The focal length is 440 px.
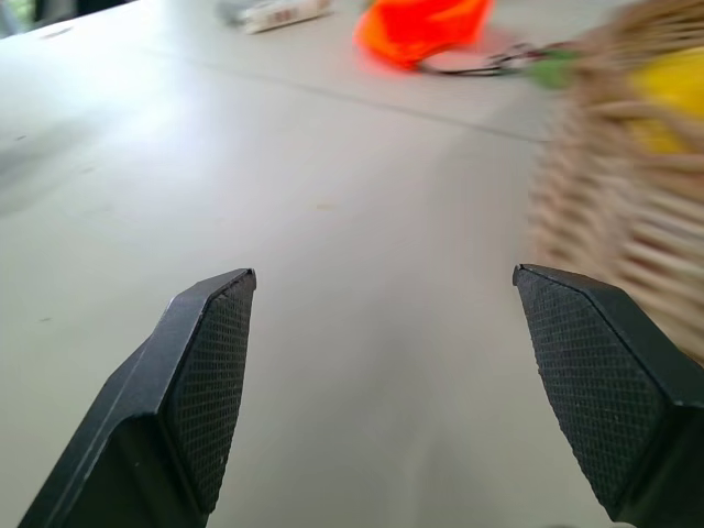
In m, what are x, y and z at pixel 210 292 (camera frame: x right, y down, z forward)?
(-0.025, 0.005, 0.079)

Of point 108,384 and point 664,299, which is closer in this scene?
point 108,384

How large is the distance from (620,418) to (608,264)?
0.108 m

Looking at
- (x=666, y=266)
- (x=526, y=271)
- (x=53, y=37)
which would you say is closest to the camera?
(x=526, y=271)

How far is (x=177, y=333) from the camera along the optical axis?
68 mm

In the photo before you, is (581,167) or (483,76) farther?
(483,76)

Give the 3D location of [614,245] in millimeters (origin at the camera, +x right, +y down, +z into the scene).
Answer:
(95, -6, 153)

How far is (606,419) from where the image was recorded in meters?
0.068

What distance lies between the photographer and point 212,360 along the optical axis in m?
0.072

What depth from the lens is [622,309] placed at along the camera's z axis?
0.230 ft

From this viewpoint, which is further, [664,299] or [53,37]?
[53,37]

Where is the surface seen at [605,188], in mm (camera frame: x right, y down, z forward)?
(94, -27, 155)

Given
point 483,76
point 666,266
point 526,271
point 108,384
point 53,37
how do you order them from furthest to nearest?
point 53,37
point 483,76
point 666,266
point 526,271
point 108,384

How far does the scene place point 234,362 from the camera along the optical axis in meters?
0.084

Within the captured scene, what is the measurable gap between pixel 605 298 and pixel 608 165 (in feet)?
0.339

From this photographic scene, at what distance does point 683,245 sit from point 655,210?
0.045 feet

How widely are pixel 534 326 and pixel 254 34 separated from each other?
0.533m

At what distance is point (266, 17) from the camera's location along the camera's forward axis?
1.651ft

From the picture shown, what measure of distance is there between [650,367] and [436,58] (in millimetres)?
394

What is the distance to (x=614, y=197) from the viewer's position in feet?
0.498

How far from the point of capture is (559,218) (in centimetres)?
17.2

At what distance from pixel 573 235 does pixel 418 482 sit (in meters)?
0.108

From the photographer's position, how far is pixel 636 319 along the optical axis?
6.8 cm
